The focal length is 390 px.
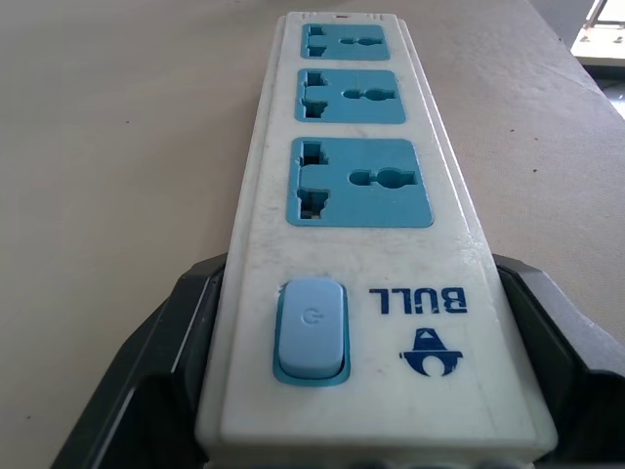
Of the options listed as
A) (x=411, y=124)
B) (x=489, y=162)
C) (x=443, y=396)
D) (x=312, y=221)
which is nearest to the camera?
(x=443, y=396)

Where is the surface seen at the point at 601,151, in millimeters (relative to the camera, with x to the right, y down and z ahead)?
(117, -34, 154)

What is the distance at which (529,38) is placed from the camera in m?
0.225

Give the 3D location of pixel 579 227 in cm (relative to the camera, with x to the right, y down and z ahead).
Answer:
(8.9, -0.3, 12.6)

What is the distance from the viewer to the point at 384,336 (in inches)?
2.72

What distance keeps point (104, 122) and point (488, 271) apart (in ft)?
0.525

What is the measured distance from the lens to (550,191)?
138mm

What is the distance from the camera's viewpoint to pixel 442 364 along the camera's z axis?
0.066 meters

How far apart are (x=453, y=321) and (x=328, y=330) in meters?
0.024

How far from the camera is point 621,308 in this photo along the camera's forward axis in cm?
10.6

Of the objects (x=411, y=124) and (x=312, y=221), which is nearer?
(x=312, y=221)

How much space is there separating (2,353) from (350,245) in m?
0.091

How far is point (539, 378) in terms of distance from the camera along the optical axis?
6.6 centimetres

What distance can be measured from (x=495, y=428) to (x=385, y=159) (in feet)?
0.217

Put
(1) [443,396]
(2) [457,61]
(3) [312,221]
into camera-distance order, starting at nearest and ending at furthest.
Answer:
1. (1) [443,396]
2. (3) [312,221]
3. (2) [457,61]

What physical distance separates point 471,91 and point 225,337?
172 mm

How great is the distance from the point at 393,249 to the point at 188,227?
71 mm

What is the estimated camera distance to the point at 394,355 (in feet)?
0.220

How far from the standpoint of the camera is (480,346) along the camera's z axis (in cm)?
6.8

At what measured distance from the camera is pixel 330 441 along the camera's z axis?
0.059 metres

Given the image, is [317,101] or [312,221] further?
[317,101]

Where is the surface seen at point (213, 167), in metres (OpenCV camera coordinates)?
(-0.037, -0.026, 0.143)
